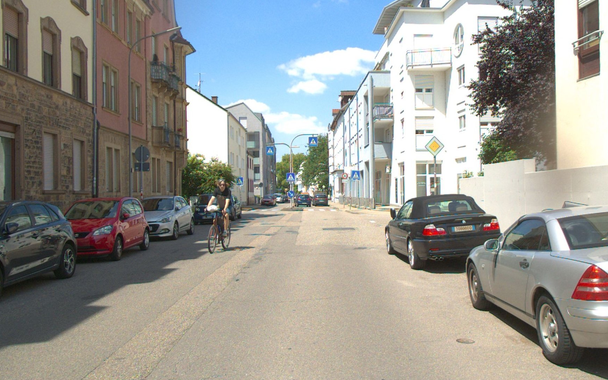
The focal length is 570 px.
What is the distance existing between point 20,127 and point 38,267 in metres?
8.94

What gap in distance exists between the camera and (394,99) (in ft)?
145

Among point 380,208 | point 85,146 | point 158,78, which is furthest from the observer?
point 380,208

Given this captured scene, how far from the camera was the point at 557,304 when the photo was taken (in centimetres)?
489

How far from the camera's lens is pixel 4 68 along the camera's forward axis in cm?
1591

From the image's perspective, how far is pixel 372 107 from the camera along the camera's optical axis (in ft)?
150

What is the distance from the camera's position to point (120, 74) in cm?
2626

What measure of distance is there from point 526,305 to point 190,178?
50.2 m

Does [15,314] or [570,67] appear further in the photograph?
[570,67]

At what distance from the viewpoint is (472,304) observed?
759 cm

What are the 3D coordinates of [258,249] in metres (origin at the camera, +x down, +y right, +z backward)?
(1.49, -1.21, -15.00)

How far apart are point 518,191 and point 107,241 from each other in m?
10.1

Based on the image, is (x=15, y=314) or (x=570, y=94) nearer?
(x=15, y=314)

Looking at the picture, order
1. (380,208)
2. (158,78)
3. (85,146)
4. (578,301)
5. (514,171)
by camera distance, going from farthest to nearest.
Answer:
(380,208) > (158,78) > (85,146) > (514,171) > (578,301)

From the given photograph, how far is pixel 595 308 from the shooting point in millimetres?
4462

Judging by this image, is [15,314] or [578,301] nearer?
[578,301]

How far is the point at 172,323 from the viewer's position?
21.8 feet

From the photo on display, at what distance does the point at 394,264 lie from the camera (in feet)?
39.2

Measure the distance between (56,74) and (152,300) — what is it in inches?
553

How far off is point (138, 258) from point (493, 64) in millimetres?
12810

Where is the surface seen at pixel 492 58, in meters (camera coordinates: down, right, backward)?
(-4.30, 6.47, -19.27)

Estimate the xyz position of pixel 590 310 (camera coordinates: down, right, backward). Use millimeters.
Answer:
(930, 2306, -4506)

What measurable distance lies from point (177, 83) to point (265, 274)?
26.8 metres
